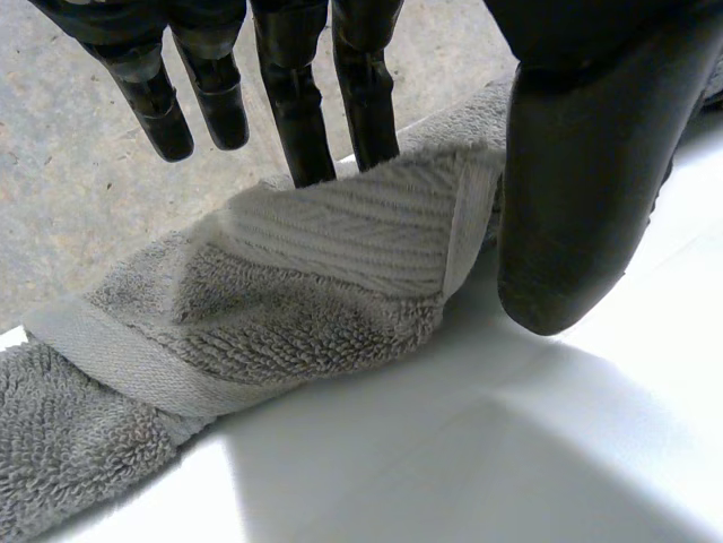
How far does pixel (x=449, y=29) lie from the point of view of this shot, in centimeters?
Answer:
67.0cm.
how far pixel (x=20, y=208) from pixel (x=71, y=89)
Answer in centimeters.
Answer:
14.9cm.
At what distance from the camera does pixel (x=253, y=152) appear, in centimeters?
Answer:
59.6cm.
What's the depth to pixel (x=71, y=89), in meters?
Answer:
0.502m.
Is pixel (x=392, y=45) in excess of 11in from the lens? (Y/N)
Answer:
Y.
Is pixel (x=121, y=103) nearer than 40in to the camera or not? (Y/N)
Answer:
Y.
